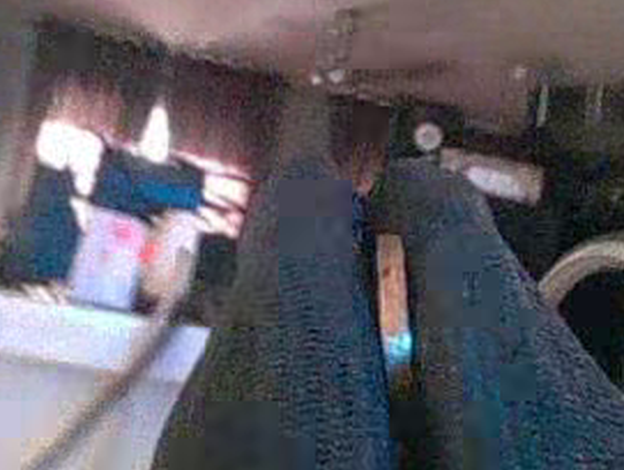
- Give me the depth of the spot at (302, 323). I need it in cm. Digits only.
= 6.9
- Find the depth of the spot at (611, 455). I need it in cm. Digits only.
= 6.4
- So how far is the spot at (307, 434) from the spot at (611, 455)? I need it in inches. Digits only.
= 0.8
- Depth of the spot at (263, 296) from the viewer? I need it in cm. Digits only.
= 7.3
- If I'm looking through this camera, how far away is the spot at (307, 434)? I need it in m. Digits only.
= 0.062
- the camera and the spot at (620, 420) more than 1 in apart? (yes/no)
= Yes
